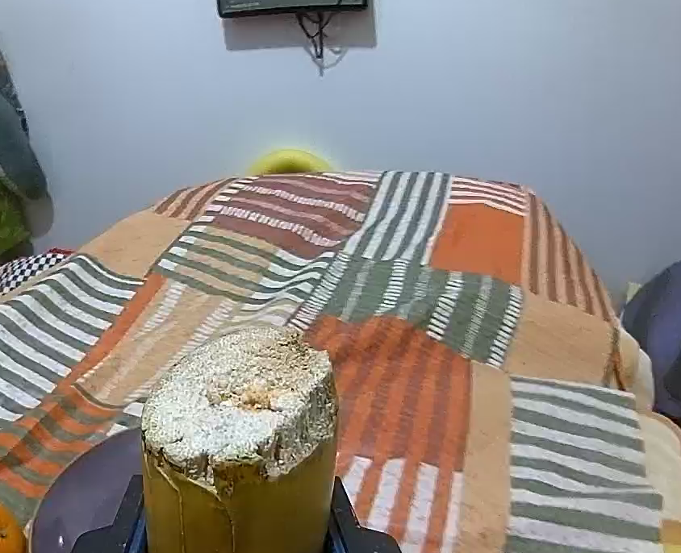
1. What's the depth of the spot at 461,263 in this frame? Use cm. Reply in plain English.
Somewhere near 57.5 cm.
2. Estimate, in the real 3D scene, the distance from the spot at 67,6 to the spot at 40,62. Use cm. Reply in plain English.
That's roughly 21.7 cm.
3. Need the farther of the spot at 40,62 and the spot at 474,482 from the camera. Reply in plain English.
the spot at 40,62
